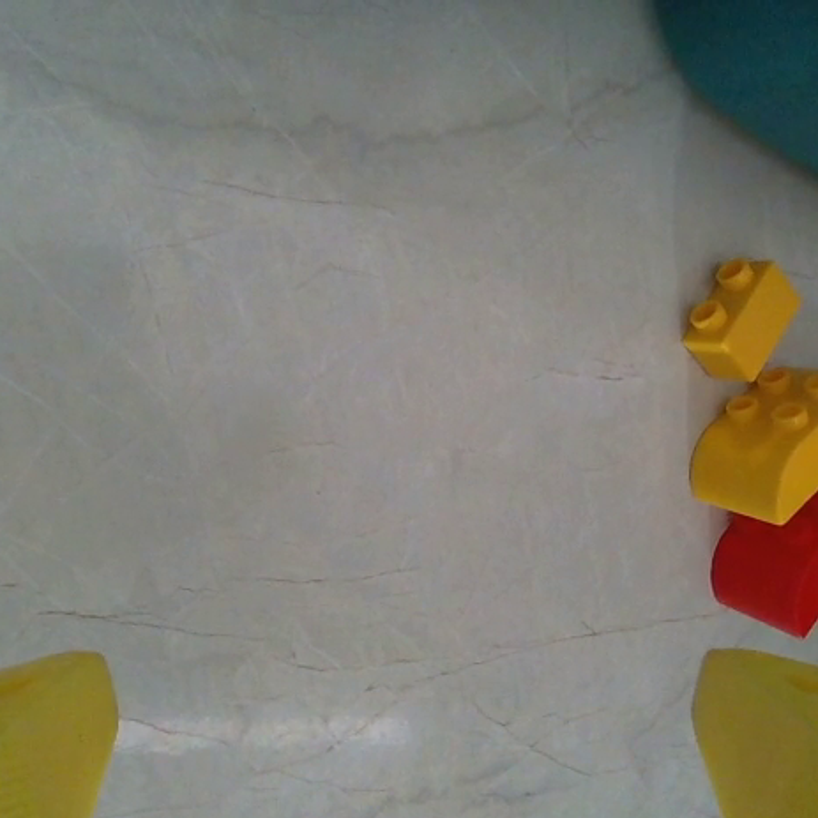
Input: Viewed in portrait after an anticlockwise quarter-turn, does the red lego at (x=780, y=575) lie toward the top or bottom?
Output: top
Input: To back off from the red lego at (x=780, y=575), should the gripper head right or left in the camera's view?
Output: left
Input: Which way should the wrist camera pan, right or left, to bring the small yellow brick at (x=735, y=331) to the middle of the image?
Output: right
